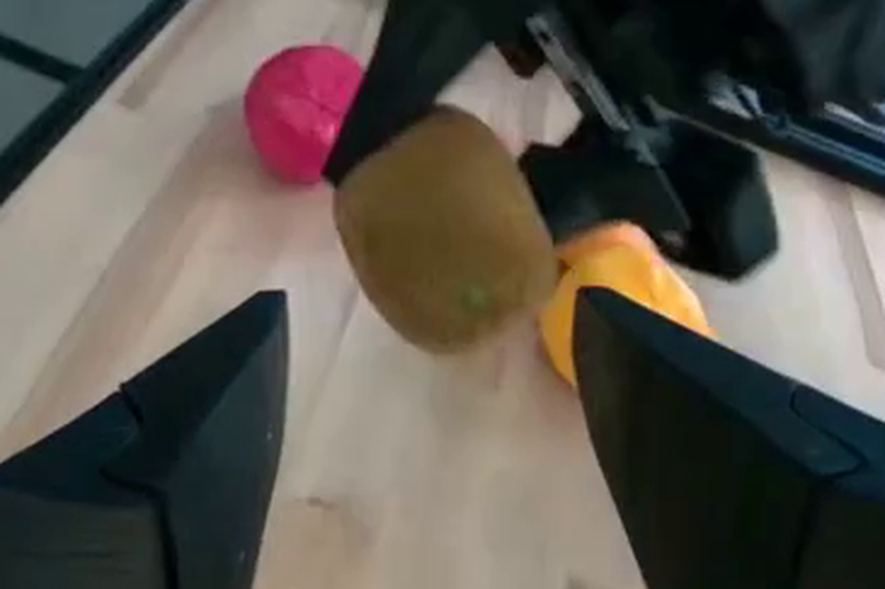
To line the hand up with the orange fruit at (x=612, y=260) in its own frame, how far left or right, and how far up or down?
Right: 4.3 inches and down: 4.6 inches.

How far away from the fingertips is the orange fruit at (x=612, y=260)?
12.3 inches.

